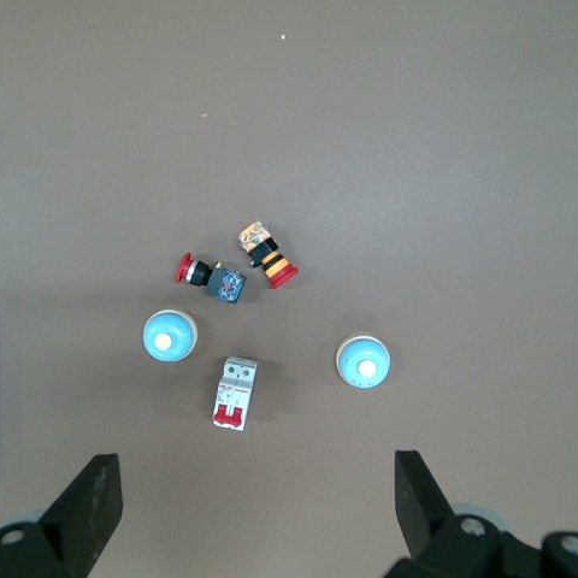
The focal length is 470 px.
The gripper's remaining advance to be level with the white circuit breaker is 13.8 inches.
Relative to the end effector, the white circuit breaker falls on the left.
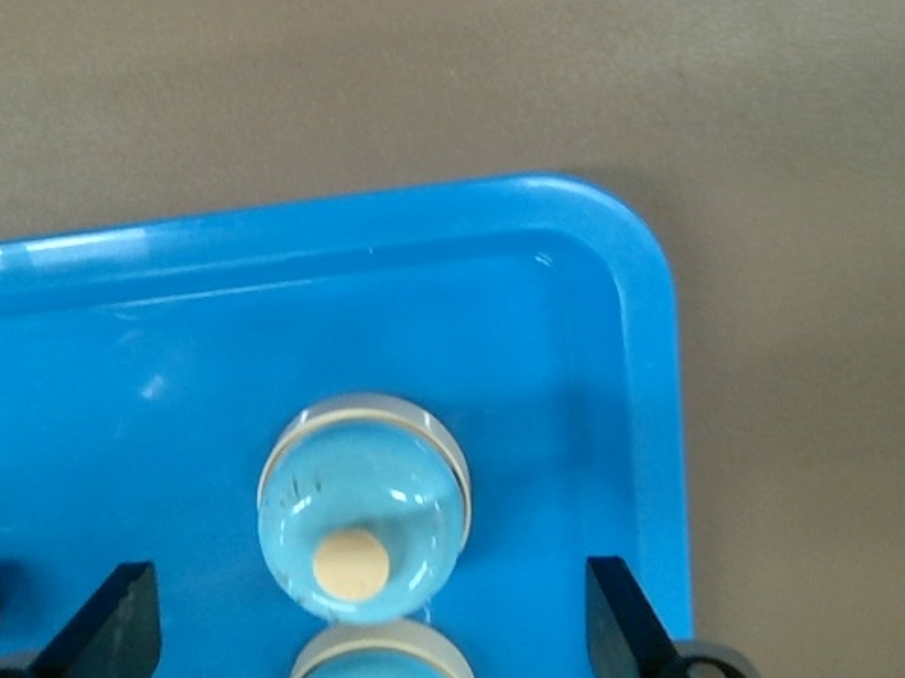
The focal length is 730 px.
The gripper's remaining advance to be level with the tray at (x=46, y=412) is 2.6 inches.
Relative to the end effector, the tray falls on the left.
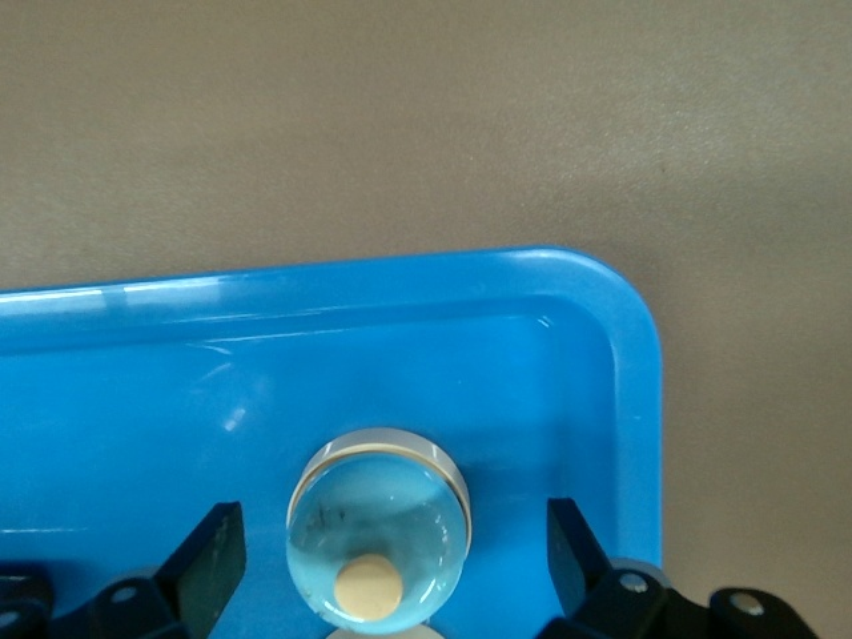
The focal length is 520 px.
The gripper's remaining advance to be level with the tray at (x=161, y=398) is 0.9 inches.
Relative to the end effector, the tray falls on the left.
